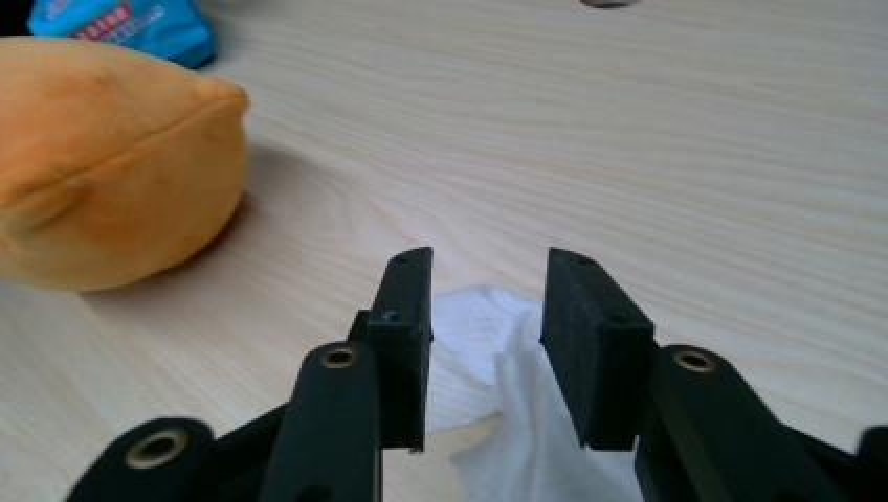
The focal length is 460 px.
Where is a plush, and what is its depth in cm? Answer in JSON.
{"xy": [124, 141], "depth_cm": 17.6}
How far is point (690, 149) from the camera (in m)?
0.229
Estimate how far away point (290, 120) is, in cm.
31.0
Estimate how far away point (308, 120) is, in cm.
30.6
